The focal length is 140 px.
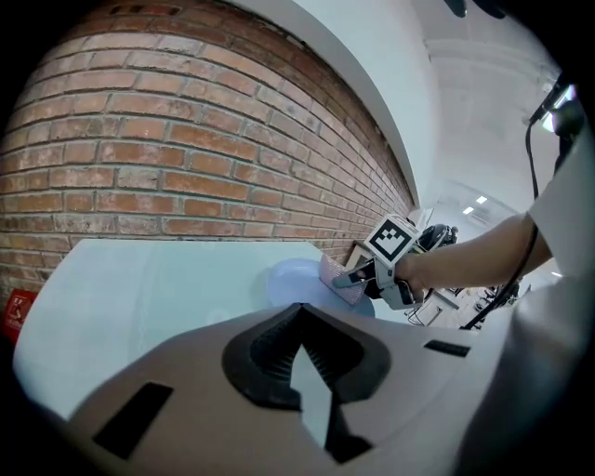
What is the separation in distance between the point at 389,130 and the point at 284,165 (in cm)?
61.1

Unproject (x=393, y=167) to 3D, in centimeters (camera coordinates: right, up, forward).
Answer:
(75.8, 54.7, 90.9)

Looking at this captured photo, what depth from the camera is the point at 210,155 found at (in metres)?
0.290

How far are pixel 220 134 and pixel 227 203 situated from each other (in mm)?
186

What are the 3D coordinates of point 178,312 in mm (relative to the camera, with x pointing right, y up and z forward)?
(-182, -117, 162)

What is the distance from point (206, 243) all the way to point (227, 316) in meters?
0.248

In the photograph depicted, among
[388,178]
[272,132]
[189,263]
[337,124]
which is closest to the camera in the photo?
[189,263]

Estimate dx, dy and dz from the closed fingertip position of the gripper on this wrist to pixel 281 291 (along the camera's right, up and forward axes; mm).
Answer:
(-42, -62, 174)

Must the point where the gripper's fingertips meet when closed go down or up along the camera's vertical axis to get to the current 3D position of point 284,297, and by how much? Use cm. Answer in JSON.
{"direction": "down", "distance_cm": 6.9}

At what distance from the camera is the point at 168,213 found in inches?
11.17

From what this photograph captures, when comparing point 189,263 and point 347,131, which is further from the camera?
point 347,131

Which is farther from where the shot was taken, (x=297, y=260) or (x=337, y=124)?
(x=337, y=124)

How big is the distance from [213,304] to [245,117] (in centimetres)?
43.9

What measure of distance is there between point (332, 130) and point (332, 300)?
0.587 metres

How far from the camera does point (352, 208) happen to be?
2.567 feet

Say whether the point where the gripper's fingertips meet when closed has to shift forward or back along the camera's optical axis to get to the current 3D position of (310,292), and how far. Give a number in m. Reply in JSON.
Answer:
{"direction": "forward", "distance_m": 0.206}

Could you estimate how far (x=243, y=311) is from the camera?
0.216 m

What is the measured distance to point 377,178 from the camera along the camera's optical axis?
82.3 centimetres

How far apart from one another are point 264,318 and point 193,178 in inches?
14.76

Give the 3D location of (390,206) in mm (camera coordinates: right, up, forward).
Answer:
(893, 293, 1192)

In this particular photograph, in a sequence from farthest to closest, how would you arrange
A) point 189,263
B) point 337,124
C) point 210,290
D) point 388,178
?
point 388,178
point 337,124
point 189,263
point 210,290

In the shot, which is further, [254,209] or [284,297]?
[254,209]

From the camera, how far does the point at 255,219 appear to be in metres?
0.451

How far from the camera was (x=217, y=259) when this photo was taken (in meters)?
0.317

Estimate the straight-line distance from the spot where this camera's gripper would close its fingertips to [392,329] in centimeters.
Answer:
6.7

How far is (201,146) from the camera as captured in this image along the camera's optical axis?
26.6 cm

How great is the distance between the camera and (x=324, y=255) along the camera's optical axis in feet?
1.083
